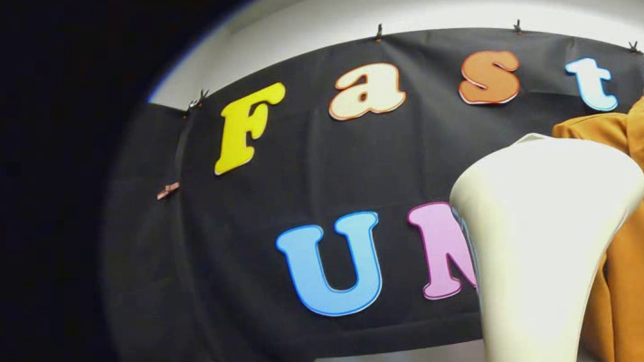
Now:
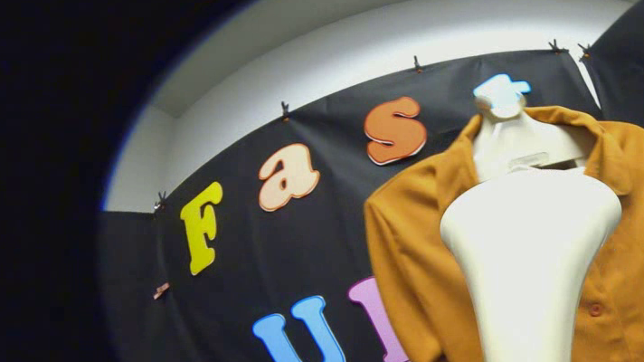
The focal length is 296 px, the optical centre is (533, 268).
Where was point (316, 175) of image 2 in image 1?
[402, 95]
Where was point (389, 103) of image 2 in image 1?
[491, 53]
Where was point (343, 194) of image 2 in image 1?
[426, 119]
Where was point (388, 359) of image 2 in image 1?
[429, 290]
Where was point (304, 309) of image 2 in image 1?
[350, 225]
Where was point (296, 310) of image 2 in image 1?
[340, 224]
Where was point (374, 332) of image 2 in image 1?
[423, 259]
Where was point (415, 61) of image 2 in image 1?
[517, 24]
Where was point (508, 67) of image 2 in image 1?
[595, 54]
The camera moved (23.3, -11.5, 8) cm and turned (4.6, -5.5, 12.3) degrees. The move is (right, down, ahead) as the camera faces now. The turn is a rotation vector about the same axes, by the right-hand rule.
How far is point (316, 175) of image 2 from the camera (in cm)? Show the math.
Same point in image 1: (402, 95)
Lens distortion: too large to triangulate
Depth by eye ≈ 69.0 cm
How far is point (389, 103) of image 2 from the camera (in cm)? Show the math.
Same point in image 1: (491, 53)
Lens distortion: too large to triangulate
Depth by eye ≈ 75.7 cm
